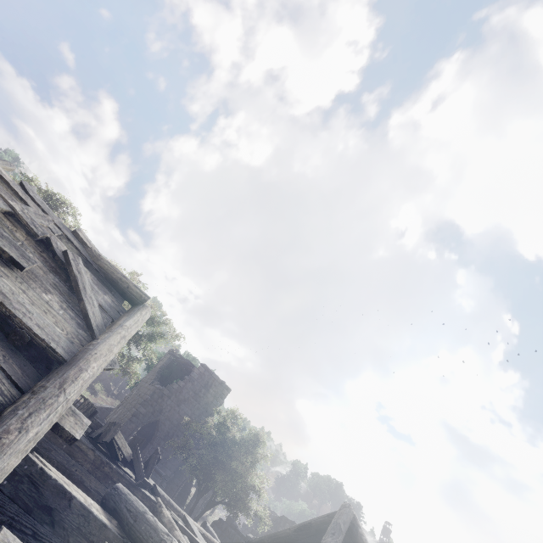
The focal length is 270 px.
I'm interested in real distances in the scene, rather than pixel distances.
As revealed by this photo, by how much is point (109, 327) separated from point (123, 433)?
841 inches

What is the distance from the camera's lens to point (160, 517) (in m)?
7.41

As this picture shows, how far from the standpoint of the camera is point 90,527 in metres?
4.01

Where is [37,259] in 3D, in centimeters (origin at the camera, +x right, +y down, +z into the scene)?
(-401, -21, 465)

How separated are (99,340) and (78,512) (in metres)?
2.44

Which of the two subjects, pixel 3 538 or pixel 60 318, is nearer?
pixel 3 538

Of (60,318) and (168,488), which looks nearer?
(60,318)

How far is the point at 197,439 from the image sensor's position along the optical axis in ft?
82.7

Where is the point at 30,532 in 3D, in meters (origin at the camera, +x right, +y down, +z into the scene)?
(-3.21, 3.49, 3.63)

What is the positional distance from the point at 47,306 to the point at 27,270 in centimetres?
70

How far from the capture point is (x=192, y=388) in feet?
81.5

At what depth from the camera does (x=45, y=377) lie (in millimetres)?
3352

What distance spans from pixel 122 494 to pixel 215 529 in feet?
54.2

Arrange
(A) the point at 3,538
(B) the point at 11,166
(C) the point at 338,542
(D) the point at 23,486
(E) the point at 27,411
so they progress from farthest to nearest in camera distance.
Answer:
(C) the point at 338,542 → (B) the point at 11,166 → (D) the point at 23,486 → (E) the point at 27,411 → (A) the point at 3,538

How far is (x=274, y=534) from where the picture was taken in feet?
31.8

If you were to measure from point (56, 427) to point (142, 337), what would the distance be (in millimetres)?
14309

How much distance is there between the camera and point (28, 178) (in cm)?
1897

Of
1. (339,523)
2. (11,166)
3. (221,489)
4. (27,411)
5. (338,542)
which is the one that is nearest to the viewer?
(27,411)

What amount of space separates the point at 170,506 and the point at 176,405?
15.2m

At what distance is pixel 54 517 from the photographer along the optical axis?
383 centimetres

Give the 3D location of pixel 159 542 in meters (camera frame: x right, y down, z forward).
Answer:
(-1.71, 4.15, 4.15)

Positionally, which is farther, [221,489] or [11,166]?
[221,489]

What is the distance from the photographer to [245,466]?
55.6ft
